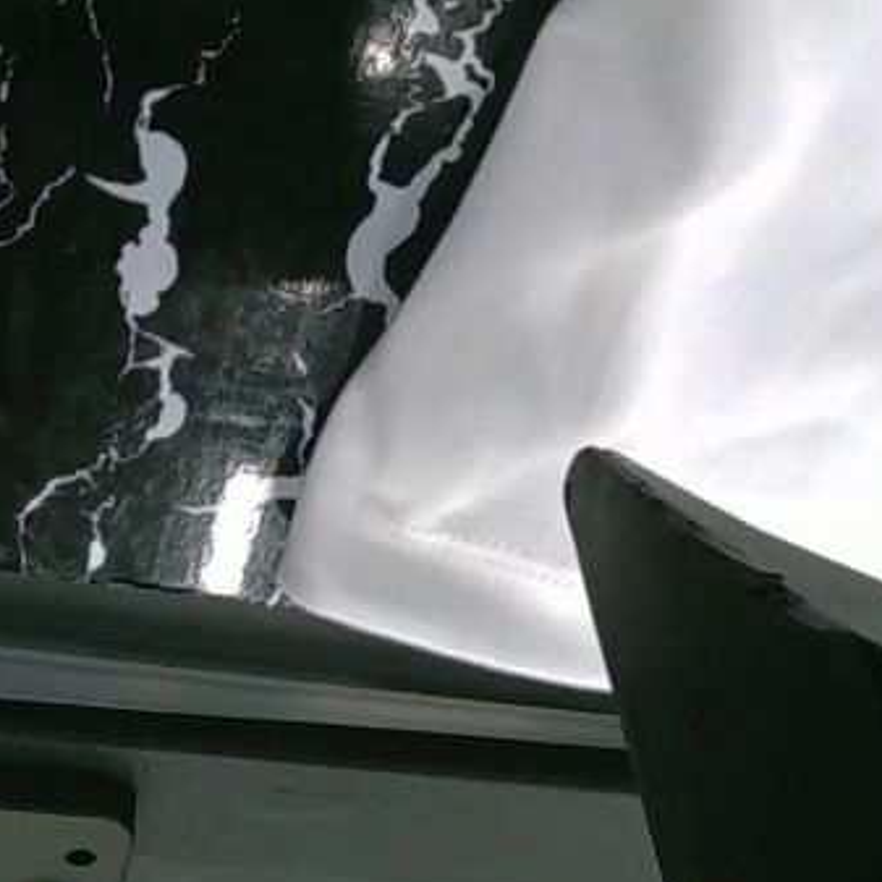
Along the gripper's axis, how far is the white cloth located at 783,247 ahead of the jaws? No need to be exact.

Estimated 2 centimeters.

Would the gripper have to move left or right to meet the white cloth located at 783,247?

It's right for the white cloth located at 783,247.

